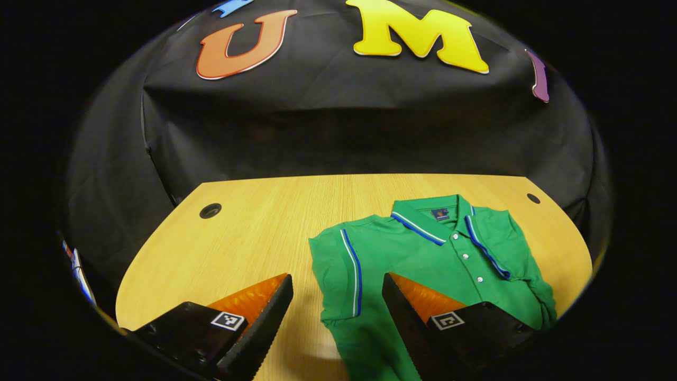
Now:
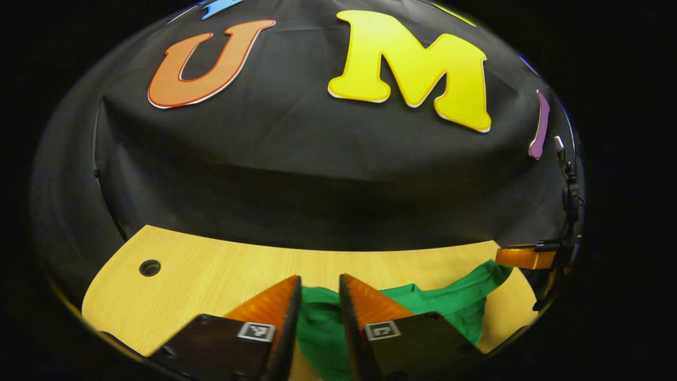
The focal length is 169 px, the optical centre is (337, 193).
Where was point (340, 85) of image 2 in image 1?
[363, 46]
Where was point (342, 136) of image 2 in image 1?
[372, 78]
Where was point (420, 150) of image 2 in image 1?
[431, 85]
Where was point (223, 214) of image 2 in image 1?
[274, 162]
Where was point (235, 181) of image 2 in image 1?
[287, 125]
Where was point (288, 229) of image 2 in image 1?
[337, 164]
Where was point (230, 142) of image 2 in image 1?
[281, 93]
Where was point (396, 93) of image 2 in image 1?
[406, 49]
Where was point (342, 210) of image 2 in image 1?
[382, 138]
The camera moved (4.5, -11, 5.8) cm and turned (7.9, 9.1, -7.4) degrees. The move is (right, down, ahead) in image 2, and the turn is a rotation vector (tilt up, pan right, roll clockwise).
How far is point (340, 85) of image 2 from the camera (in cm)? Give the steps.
In image 1: (363, 46)
Lens distortion: too large to triangulate
Depth ≈ 18.4 cm
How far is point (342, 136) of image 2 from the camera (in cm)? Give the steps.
In image 1: (372, 78)
Lens distortion: too large to triangulate
Depth ≈ 22.9 cm
